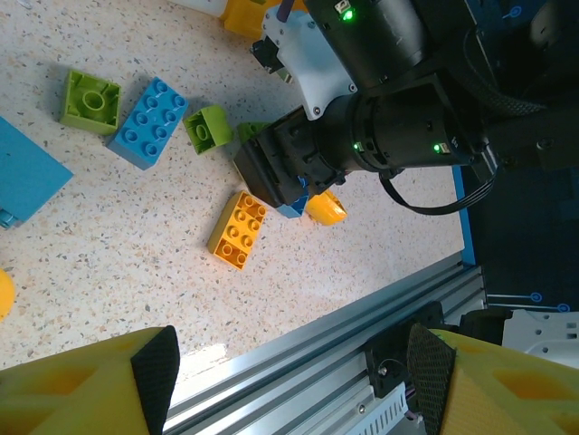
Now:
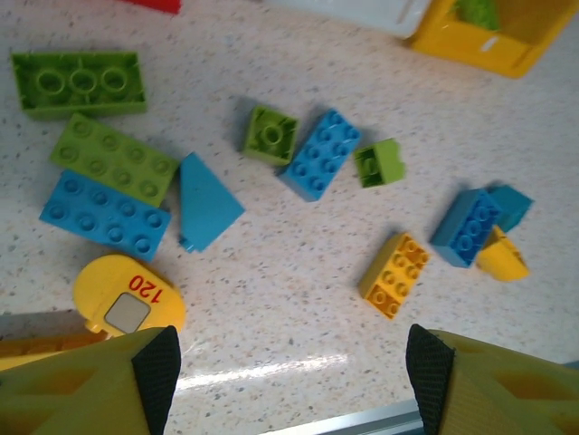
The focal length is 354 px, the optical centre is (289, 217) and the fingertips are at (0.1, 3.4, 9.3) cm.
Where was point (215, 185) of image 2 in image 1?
[33, 151]
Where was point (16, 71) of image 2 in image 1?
out of view
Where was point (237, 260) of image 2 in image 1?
[73, 234]
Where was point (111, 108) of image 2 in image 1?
out of view
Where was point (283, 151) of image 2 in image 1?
[109, 118]
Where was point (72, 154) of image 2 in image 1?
out of view
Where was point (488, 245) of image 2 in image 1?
[314, 195]
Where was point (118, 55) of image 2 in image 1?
out of view
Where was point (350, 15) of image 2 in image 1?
out of view
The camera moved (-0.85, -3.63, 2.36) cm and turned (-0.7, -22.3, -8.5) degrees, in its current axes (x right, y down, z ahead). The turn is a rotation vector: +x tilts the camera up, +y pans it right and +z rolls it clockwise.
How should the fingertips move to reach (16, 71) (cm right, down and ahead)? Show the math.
Same point in image 1: out of view, so can't triangulate
Depth by eye: about 18.6 cm
Right of the camera: about -14.6 cm
Down from the camera: about -7.8 cm
From the fingertips = (right, down, depth) - fingertips = (-14.6, -7.8, 18.6) - (0.1, 3.4, 9.3) = (-14.7, -11.2, 9.3) cm
Between the fingers? no
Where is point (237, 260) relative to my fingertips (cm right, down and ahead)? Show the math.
Same point in image 1: (73, 234)
Lens distortion: small
With the camera's turn undone = (73, 234) rotated by (0.7, 22.3, 8.5) degrees = (232, 209)
Parallax in y = 209 - 260 = -51 px
Pixels from centre = 209 - 217 = -8 px
Depth = (focal length * move down - pixels from centre * move ahead) / parallax = (354 * (-3.63) - (-8) * 2.36) / (-51) = (-1285.02 - (-18.88)) / (-51) = -1266.14 / (-51) = 24.8 cm
Right of the camera = (x - centre x) * depth / focal length = (237 - 289) * 24.8 / 354 = -3.6 cm
Down from the camera = (y - centre y) * depth / focal length = (260 - 217) * 24.8 / 354 = 3.0 cm
From the fingertips = (right, down, depth) - fingertips = (-3.6, 3.0, 24.8) - (0.1, 3.4, 9.3) = (-3.7, -0.4, 15.5) cm
Between the fingers? no
